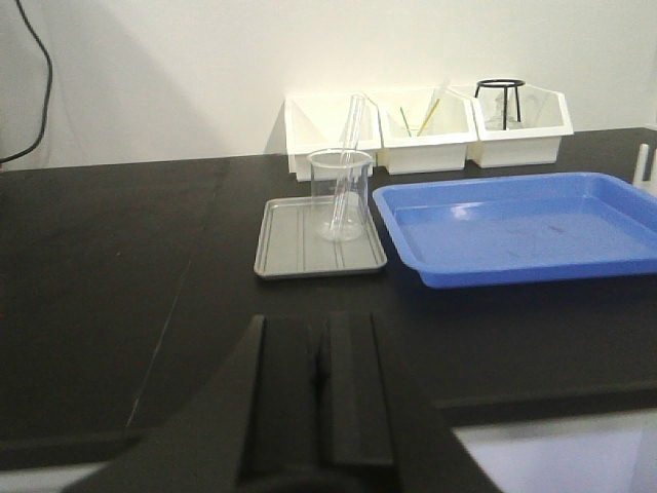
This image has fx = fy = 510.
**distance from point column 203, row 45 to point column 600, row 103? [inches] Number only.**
32.2

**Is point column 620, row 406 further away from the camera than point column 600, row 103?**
No

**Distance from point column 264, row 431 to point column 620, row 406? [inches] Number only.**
14.8

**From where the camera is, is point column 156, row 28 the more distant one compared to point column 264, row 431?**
Yes

